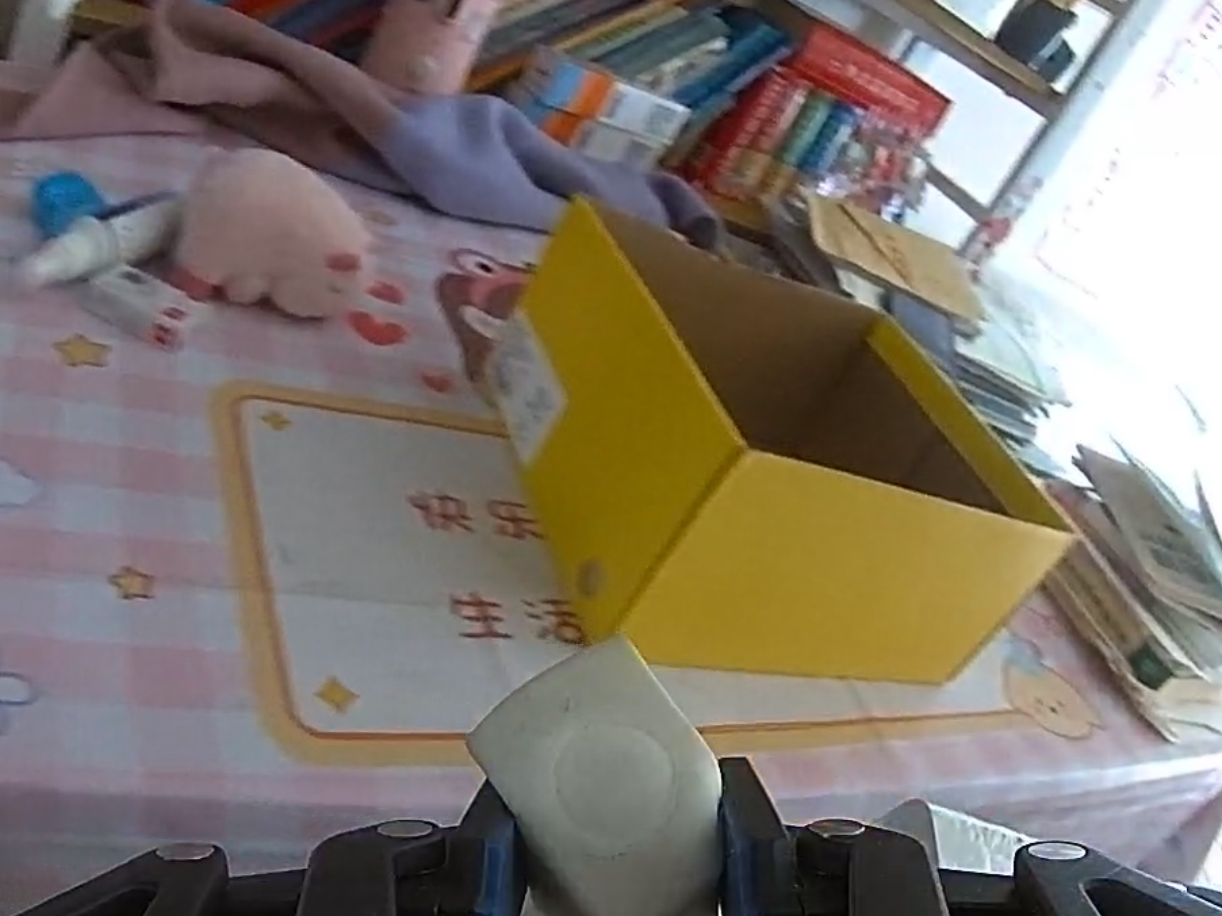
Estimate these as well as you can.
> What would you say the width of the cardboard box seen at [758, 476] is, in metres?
0.307 metres
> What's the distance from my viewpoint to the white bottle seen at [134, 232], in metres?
0.443 metres
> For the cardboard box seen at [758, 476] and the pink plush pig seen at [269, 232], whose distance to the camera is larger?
the pink plush pig
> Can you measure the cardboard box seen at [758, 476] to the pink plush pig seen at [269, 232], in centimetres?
27.6 centimetres
